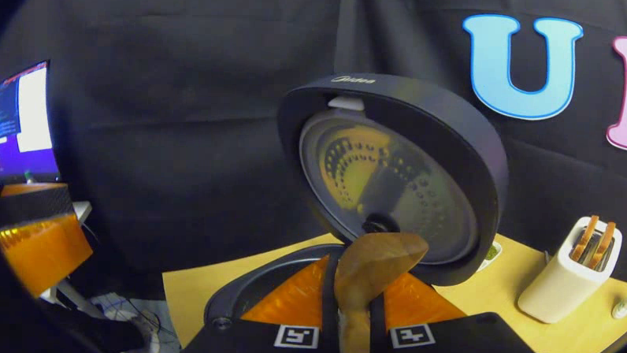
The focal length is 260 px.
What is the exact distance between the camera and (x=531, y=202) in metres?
0.495

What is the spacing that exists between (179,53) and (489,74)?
108.2 cm

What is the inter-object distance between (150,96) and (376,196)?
100.9 cm

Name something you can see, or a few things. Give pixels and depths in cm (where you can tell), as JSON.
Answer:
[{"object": "lid", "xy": [398, 172], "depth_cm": 19.1}, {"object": "lit monitor", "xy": [15, 121]}, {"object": "white chopstick holder", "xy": [565, 279]}, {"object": "wooden spoon", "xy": [375, 260]}]

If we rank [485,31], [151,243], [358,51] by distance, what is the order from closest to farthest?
[485,31] → [358,51] → [151,243]

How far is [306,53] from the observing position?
938 mm

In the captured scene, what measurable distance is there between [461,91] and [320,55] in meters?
0.625

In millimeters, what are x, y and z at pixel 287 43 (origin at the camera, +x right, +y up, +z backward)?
(-124, 606, -899)

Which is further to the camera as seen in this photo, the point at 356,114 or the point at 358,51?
the point at 358,51

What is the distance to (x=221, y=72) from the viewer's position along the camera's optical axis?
88.7 cm

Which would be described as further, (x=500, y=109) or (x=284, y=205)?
(x=284, y=205)

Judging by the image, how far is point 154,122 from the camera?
874 mm

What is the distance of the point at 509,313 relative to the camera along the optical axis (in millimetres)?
302

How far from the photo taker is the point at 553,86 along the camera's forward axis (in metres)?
0.357

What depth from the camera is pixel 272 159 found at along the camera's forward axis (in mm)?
1128

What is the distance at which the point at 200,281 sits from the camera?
46.9 cm

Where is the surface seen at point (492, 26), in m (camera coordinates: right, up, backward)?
(0.459, 0.440, -0.420)

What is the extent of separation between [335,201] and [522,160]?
21.97 inches
